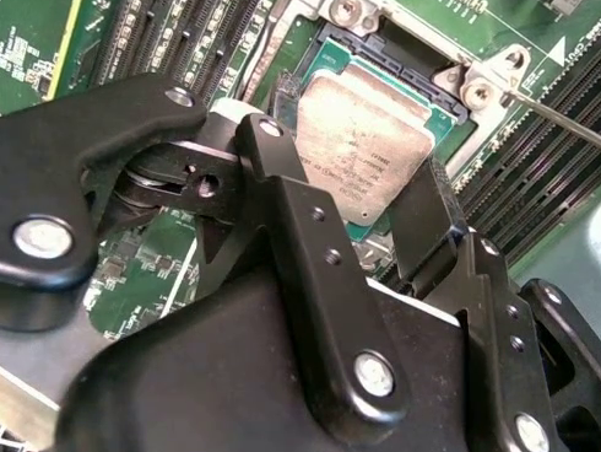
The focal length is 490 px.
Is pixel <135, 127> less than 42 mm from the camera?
No.
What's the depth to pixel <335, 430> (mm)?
Around 63 mm.
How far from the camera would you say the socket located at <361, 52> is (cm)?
Around 13.9 cm.
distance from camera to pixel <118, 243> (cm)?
Around 18.7 cm.
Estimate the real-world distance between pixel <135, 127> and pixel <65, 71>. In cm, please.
Around 4.1 cm.
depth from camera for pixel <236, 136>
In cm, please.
Around 11.7 cm.
